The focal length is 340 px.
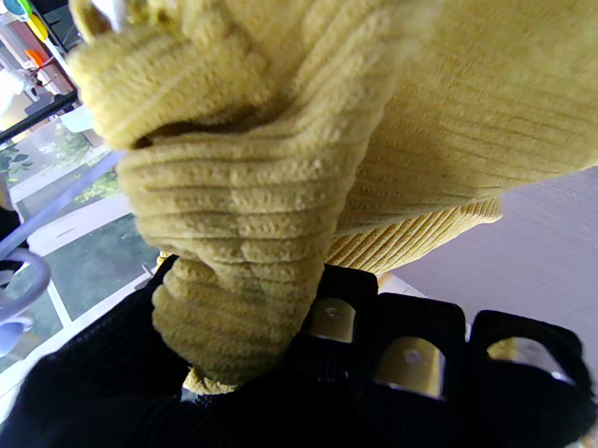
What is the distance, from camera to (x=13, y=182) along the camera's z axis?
83.3 cm

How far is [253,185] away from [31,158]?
1.059m

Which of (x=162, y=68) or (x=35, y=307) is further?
(x=35, y=307)

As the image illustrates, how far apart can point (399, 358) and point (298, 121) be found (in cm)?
6.4

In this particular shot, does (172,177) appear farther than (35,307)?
No

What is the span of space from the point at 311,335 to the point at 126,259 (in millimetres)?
592

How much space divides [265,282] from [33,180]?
0.975m

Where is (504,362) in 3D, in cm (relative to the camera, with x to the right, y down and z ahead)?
(5.0, 3.4, 7.9)

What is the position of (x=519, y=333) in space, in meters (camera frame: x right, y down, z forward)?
(0.057, 0.028, 0.085)

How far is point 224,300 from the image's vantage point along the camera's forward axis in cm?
8.9

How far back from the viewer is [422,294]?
495 millimetres

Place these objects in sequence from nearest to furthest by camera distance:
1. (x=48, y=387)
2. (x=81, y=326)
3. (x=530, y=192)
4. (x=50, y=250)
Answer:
(x=48, y=387) < (x=530, y=192) < (x=81, y=326) < (x=50, y=250)

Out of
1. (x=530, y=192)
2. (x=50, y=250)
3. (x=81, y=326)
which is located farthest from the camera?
(x=50, y=250)

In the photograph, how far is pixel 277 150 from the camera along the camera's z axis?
8.1cm

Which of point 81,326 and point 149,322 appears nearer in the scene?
point 149,322

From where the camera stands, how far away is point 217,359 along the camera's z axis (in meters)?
0.087

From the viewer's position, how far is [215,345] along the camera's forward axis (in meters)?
0.087

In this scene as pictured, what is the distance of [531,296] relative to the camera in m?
0.334

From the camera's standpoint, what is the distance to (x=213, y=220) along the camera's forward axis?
8.4cm

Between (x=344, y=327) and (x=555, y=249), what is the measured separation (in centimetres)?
27.5

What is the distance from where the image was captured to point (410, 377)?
3.15 inches

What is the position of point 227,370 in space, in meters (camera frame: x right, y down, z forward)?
(-0.019, 0.038, 0.088)
